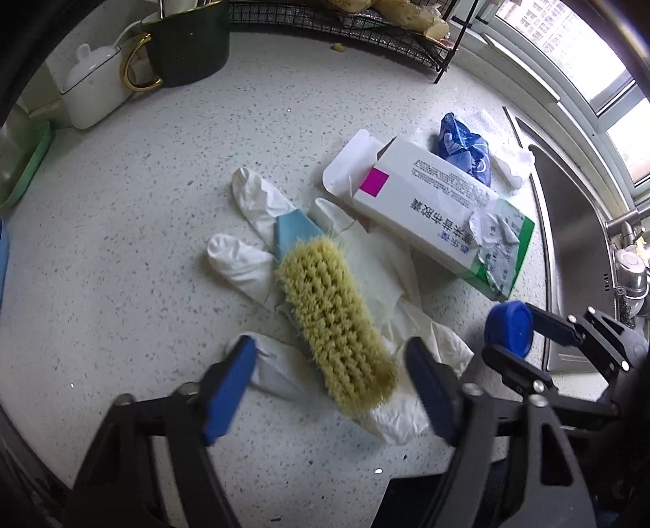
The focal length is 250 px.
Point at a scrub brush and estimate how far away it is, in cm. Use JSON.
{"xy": [350, 354], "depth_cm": 10.7}
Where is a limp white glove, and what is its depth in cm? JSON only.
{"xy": [380, 262], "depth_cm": 14.3}
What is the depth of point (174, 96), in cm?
15.4
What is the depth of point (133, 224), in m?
0.124
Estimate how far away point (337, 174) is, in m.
0.149
